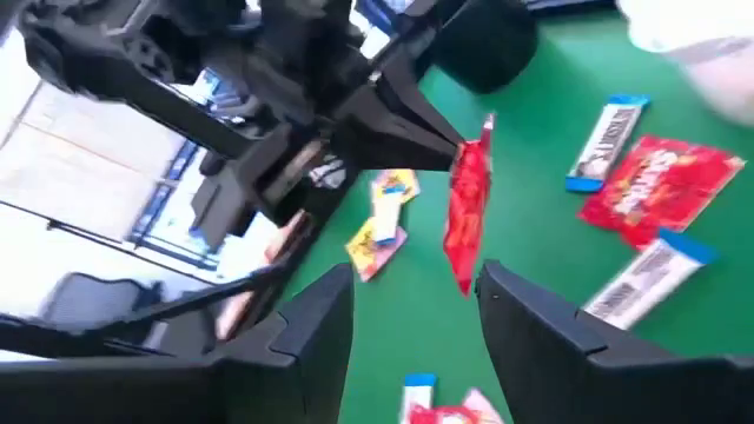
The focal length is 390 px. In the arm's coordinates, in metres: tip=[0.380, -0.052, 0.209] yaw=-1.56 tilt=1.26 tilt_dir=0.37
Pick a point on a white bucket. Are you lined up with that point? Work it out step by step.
White bucket: at (698, 31)
Spot straight below the gripper: (680, 417)
Offset right in the image ~ 0.109 m
Offset up in the image ~ 0.138 m
Image right, in the arm's axes = (cos(yaw), sin(yaw)) = (cos(-1.56), sin(-1.56)) = (0.011, -1.000)
Image up, in the arm's axes = (-sin(yaw), cos(yaw)) = (1.000, 0.011)
Move = offset right * image right + offset up * image up = 0.109 * (0.011, -1.000) + 0.138 * (1.000, 0.011) = (0.139, -0.107) m
Target = tip + move = (0.380, -0.052) + (0.139, -0.107) = (0.519, -0.159) m
Distance to move = sqrt(0.139**2 + (-0.107)**2) = 0.175 m
Lined up (within 0.02 m)? 0.175 >= 0.02, so no
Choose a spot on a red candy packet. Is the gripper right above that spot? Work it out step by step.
Red candy packet: at (672, 176)
Spot straight below the gripper: (680, 417)
Offset right in the image ~ 0.066 m, ignoring height (the point only appears left of the landing spot because of the viewpoint)
Offset up in the image ~ 0.142 m
Image right, in the arm's axes = (cos(yaw), sin(yaw)) = (cos(-1.56), sin(-1.56)) = (0.011, -1.000)
Image up, in the arm's axes = (-sin(yaw), cos(yaw)) = (1.000, 0.011)
Move = offset right * image right + offset up * image up = 0.066 * (0.011, -1.000) + 0.142 * (1.000, 0.011) = (0.143, -0.064) m
Target = tip + move = (0.380, -0.052) + (0.143, -0.064) = (0.523, -0.116) m
Distance to move = sqrt(0.143**2 + (-0.064)**2) = 0.157 m
Lined up (within 0.02 m)? 0.157 >= 0.02, so no
